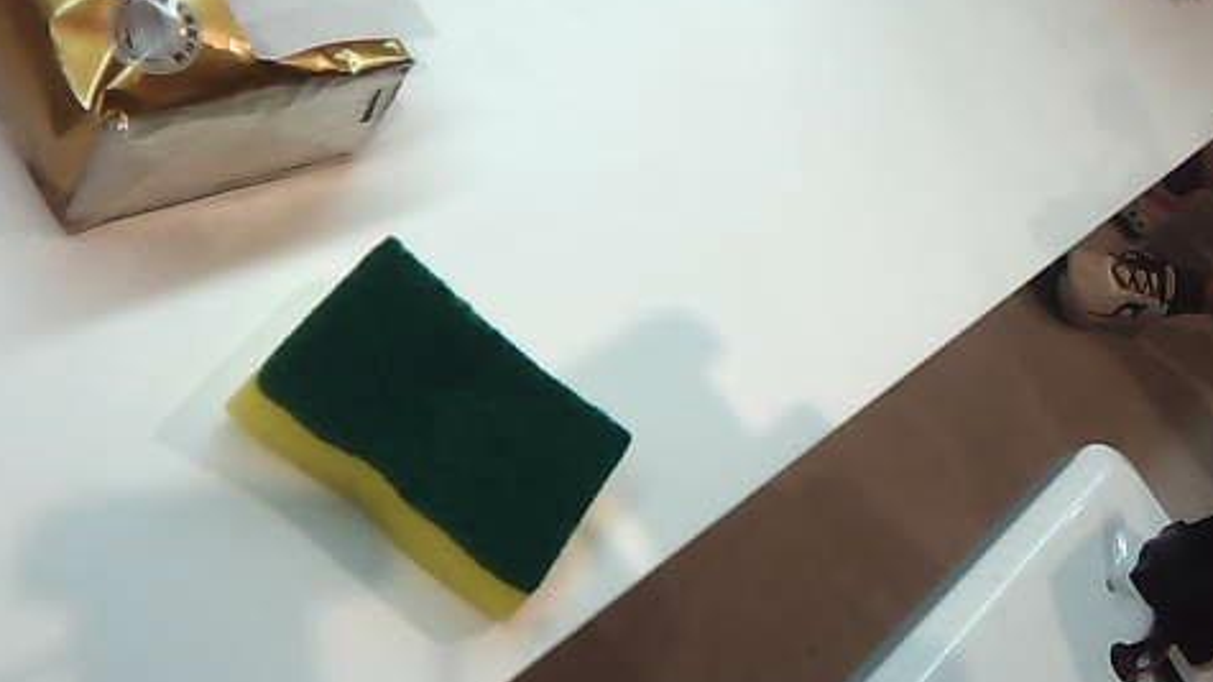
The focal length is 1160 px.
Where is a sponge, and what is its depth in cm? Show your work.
Position in the image: (437, 415)
Opposite edges: (304, 319), (567, 537)
Size in the image = sqrt((567 - 304)**2 + (537 - 319)**2) = 342 px
Physical size ~ 10.0 cm
Distance = focal length * physical size / size in the image = 1160 * 10.0 / 342 = 33.9 cm
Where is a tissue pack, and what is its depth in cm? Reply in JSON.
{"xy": [131, 6], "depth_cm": 30.5}
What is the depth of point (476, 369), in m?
0.364
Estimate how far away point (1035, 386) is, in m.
1.952
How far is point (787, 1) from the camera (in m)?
0.586
